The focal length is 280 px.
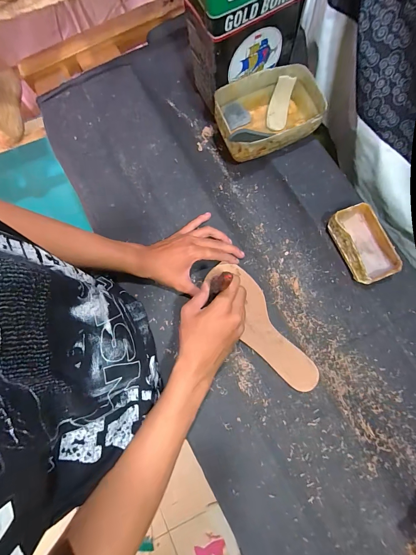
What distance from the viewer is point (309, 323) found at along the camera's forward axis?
1.597 ft

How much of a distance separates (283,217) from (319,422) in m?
0.35

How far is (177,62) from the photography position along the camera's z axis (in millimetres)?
598

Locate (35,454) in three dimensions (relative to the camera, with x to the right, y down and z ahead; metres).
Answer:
(-0.127, 0.129, 0.205)

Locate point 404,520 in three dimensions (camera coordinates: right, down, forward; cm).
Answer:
(28.7, 35.4, 40.9)

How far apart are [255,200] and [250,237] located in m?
0.08

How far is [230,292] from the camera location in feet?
1.20

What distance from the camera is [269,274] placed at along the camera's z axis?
1.643 ft

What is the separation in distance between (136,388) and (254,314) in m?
0.21

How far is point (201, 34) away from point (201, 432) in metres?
0.62

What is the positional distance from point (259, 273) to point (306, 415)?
23.7cm

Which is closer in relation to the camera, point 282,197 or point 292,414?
point 292,414

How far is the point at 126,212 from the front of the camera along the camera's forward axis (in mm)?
520

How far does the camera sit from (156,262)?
443 mm

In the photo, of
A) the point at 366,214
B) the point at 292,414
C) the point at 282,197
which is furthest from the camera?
the point at 282,197

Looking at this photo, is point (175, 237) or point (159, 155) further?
point (159, 155)

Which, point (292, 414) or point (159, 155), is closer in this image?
point (292, 414)

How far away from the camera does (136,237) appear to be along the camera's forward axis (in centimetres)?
50.8

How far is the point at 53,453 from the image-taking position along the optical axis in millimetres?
262

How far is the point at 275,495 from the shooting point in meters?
0.41

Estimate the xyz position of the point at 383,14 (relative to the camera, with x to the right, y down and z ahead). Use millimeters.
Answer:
(317, -474, 505)

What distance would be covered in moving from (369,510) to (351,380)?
0.585 ft

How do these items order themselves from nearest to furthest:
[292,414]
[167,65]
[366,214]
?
[292,414], [366,214], [167,65]
